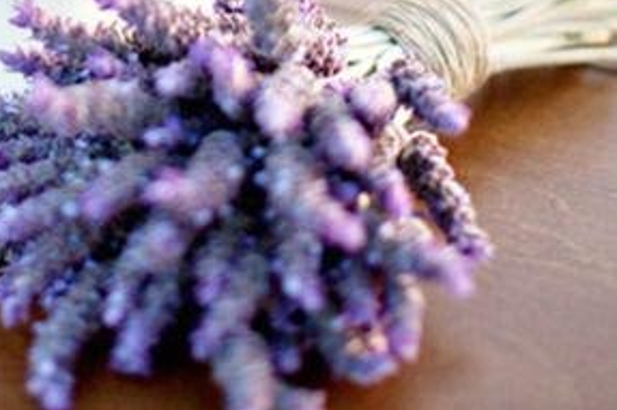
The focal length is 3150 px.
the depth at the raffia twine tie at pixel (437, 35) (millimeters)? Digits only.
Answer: 927
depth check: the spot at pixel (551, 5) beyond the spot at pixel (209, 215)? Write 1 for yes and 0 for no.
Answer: 1
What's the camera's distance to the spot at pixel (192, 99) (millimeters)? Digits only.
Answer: 823
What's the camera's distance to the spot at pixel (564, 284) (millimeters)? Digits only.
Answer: 861
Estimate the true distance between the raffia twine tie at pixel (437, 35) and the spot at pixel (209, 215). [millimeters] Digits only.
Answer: 156
